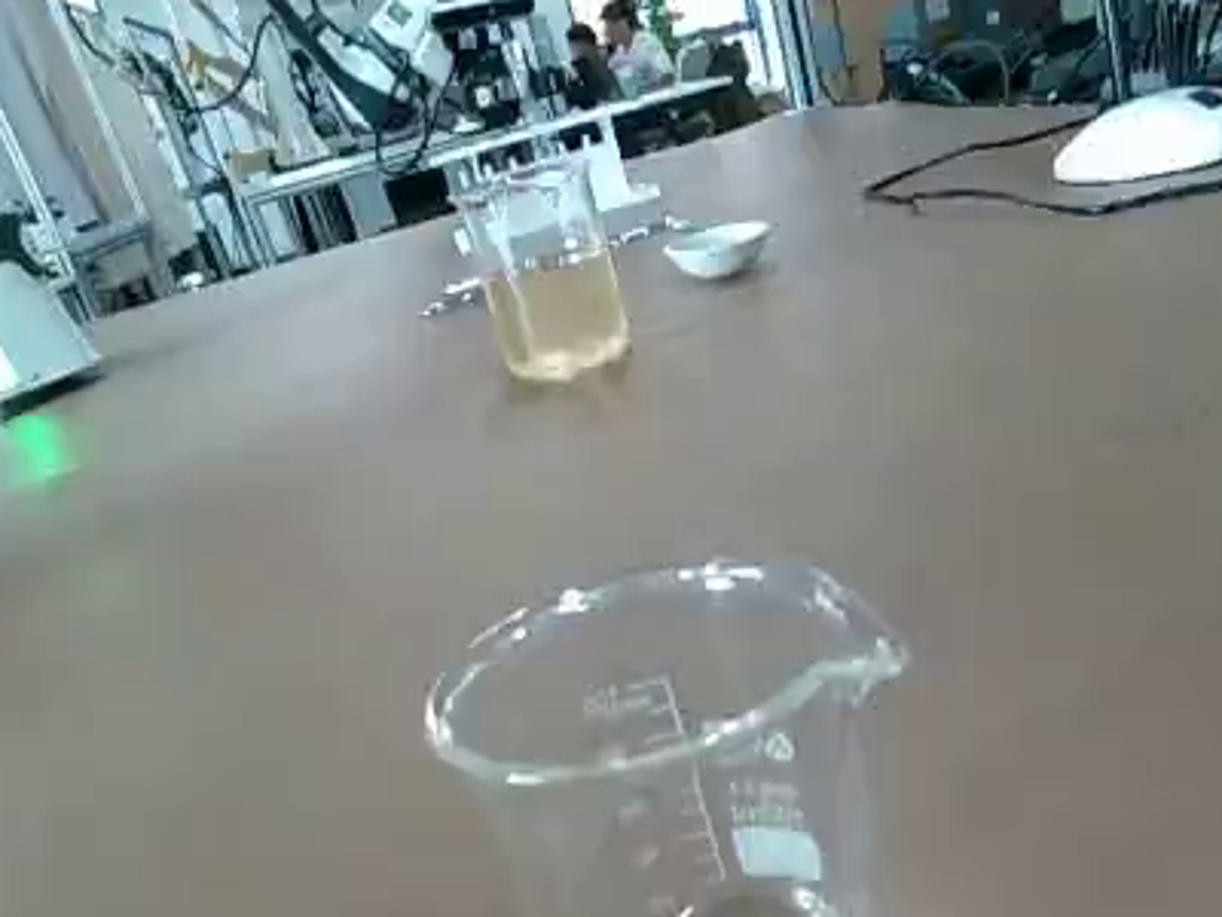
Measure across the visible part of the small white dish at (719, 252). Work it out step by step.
True span ≈ 5.8 cm
Edges: (675, 262), (765, 244)
Apparent span = √((765 − 675)² + (262 − 244)²) = 92 px
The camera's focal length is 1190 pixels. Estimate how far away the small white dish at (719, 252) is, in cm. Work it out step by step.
Distance = focal length × true span / apparent span = 1190 × 5.8 / 92 = 75.0 cm
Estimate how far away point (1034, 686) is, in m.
0.263
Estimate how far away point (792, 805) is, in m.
0.151
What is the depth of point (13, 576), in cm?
55.1
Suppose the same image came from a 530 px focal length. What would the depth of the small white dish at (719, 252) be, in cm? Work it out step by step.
Distance = focal length × true span / apparent span = 530 × 5.8 / 92 = 33.4 cm
